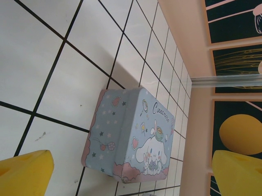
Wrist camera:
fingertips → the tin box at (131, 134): 11.3 cm
